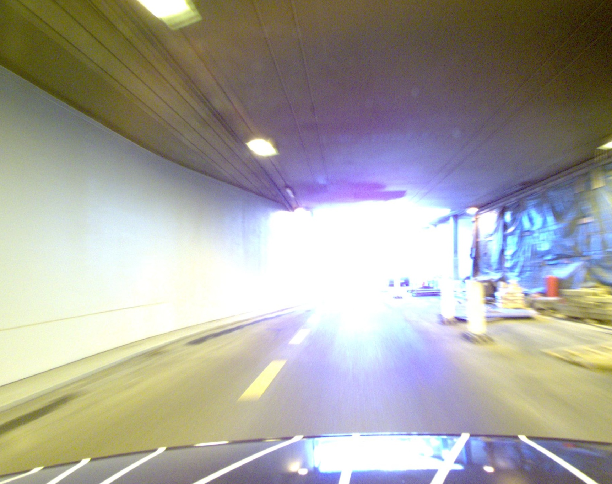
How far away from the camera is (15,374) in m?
5.07

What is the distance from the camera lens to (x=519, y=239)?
11790 millimetres

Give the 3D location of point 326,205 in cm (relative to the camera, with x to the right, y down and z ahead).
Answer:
(99, -153, 1406)

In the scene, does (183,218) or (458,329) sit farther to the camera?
(183,218)

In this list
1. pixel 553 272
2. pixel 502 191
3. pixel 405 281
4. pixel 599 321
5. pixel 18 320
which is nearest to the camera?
pixel 18 320

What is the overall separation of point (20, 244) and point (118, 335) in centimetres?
253

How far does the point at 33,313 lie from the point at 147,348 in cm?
246

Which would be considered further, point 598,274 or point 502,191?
point 502,191

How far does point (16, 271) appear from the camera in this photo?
528cm

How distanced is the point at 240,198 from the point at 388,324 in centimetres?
659

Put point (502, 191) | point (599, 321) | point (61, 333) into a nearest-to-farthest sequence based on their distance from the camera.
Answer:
1. point (61, 333)
2. point (599, 321)
3. point (502, 191)

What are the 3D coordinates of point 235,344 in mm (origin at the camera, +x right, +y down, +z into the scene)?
(-1596, 2445, 7820)

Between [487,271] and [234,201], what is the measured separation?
466 inches

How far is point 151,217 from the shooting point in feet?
27.5

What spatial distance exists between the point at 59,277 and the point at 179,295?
3425 millimetres

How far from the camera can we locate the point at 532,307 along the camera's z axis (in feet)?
32.7

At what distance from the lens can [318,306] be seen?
49.3ft

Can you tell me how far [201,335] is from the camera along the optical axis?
28.9 feet

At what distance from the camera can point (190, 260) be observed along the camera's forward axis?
31.1 ft

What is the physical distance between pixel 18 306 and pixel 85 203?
2.07 metres

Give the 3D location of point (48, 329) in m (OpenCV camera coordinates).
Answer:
(-3.94, 1.40, 5.67)

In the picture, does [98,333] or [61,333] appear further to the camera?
[98,333]

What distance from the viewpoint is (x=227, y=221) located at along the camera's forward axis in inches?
438
